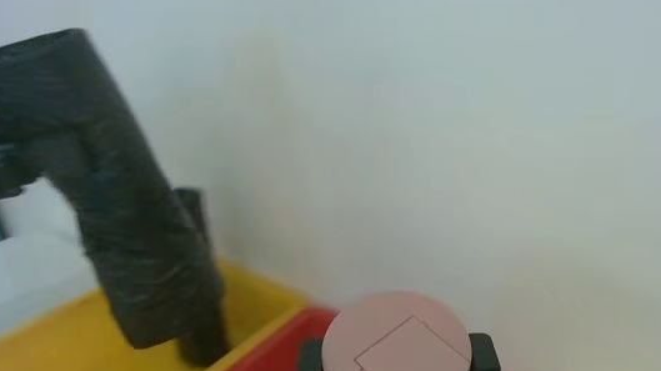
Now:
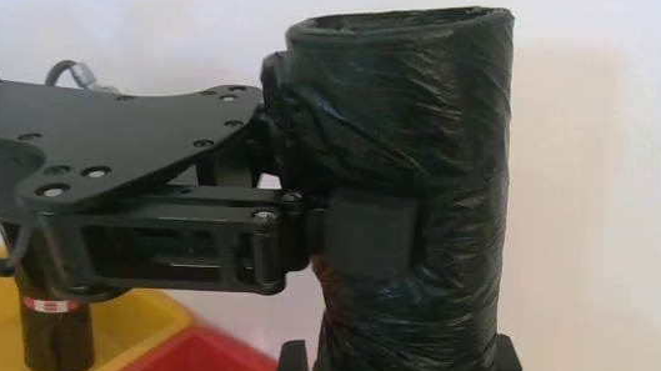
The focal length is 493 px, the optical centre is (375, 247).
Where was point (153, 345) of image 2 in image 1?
[276, 326]
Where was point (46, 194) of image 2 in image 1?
moved
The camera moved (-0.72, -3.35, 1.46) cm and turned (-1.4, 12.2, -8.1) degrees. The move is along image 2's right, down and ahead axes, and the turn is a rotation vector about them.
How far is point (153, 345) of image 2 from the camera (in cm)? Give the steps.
Match in image 1: (276, 326)
Lens distortion: small
Without the rotation = (276, 326) rotated by (1.4, -12.2, 8.1) degrees = (151, 295)
Disparity in y = 295 − 345 = -50 px
Pixels from centre = 295 − 247 = 48 px
Depth = (focal length × move down − pixels from centre × move ahead) ÷ disparity = (493 × (-3.35) − 48 × 1.46) ÷ (-50) = (-1651.55 − 70.08) ÷ (-50) = -1721.63 ÷ (-50) = 34.4 cm
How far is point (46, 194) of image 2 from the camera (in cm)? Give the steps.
Match in image 1: it moved, so can't triangulate
Estimated depth ≈ 9.8 cm
